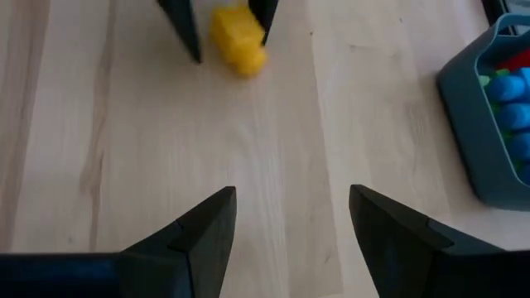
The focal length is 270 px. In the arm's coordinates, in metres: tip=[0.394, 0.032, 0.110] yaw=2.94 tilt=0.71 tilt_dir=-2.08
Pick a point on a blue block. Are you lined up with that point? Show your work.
Blue block: pixel (512, 116)
Spot straight below the gripper: (244, 217)
Gap right in the image ≈ 0.266 m
Gap up in the image ≈ 0.102 m
Image right, in the arm's axes = (cos(yaw), sin(yaw)) = (cos(2.94), sin(2.94)) = (-0.980, 0.200)
Image up, in the arm's axes = (-sin(yaw), cos(yaw)) = (-0.200, -0.980)
Move = gap right * image right + gap up * image up = 0.266 * (-0.980, 0.200) + 0.102 * (-0.200, -0.980) = (-0.281, -0.047) m
New position = tip + move = (0.394, 0.032) + (-0.281, -0.047) = (0.113, -0.015) m
Length of the move = sqrt((-0.281)^2 + (-0.047)^2) = 0.285 m
Lined up (within 0.02 m)? 0.285 >= 0.02, so no
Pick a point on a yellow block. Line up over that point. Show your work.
Yellow block: pixel (236, 30)
Spot straight below the gripper: (244, 217)
Gap right in the image ≈ -0.017 m
Gap up in the image ≈ 0.153 m
Image right, in the arm's axes = (cos(yaw), sin(yaw)) = (cos(2.94), sin(2.94)) = (-0.980, 0.200)
Image up, in the arm's axes = (-sin(yaw), cos(yaw)) = (-0.200, -0.980)
Move = gap right * image right + gap up * image up = -0.017 * (-0.980, 0.200) + 0.153 * (-0.200, -0.980) = (-0.014, -0.153) m
New position = tip + move = (0.394, 0.032) + (-0.014, -0.153) = (0.380, -0.121) m
Length of the move = sqrt((-0.014)^2 + (-0.153)^2) = 0.154 m
Lined up already (within 0.02 m)? 0.154 >= 0.02, so no
